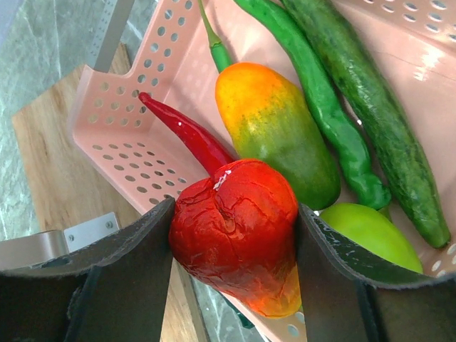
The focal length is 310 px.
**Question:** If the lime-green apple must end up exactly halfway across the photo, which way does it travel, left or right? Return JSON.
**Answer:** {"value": "left"}

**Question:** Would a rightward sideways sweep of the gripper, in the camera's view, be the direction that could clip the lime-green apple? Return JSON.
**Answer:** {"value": "yes"}

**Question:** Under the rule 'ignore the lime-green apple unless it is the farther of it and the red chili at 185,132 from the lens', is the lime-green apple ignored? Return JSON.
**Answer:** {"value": "yes"}

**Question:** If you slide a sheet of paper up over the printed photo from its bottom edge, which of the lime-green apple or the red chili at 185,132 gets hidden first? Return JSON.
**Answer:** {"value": "the lime-green apple"}

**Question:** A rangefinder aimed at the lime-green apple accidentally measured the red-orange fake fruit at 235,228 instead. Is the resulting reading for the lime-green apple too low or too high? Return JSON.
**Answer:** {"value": "too low"}

